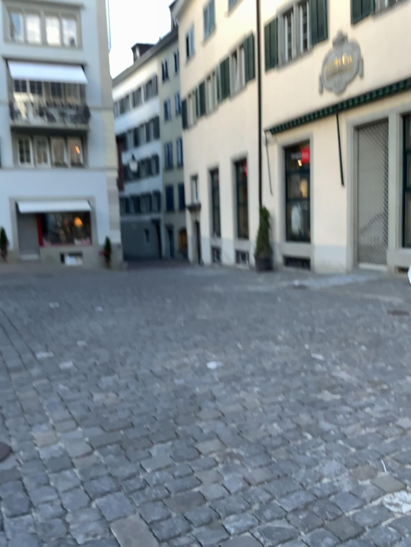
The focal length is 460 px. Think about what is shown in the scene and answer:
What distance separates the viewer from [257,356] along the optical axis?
4.27m

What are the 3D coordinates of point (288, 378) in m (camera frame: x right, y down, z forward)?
(0.68, 0.89, 3.70)

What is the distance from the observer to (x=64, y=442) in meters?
2.67

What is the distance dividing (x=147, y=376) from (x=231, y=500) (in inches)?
69.9

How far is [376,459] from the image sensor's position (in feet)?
7.93

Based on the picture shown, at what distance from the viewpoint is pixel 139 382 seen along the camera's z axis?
11.9ft

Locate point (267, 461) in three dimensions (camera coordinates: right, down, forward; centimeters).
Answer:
(33, 102, 243)

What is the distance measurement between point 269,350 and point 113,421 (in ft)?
6.39

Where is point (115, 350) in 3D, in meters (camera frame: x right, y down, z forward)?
(-0.86, 0.81, 4.47)

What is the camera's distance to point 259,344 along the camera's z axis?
466cm

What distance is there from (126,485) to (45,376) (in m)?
1.83

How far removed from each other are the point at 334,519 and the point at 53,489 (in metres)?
1.30

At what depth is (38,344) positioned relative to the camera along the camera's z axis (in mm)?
4719

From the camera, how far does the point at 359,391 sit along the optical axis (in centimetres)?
339

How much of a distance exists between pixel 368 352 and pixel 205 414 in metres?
2.00

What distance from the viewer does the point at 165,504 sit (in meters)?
2.07

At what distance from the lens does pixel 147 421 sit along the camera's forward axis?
2928mm
